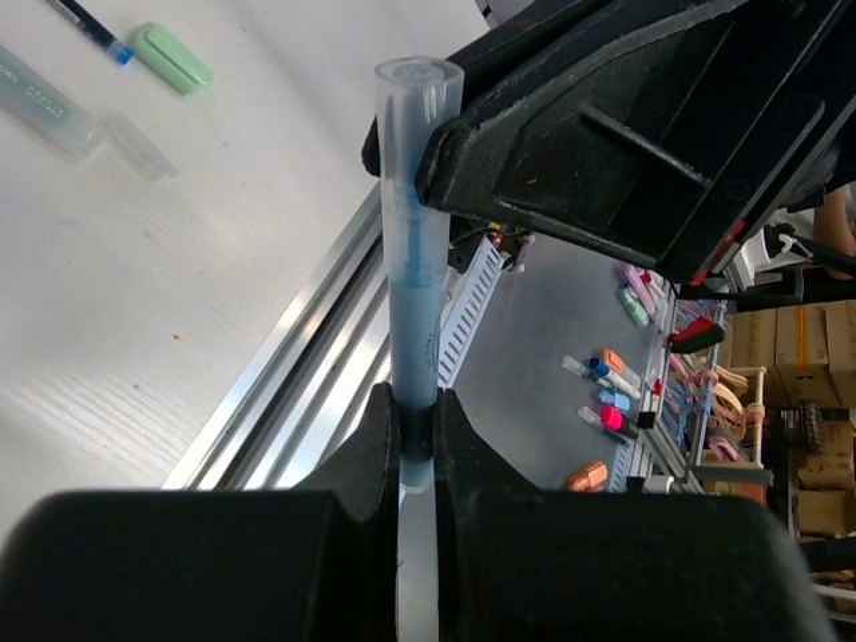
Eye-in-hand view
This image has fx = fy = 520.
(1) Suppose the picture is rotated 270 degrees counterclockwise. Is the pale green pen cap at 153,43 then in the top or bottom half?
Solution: top
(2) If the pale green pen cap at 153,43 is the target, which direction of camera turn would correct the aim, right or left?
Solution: left
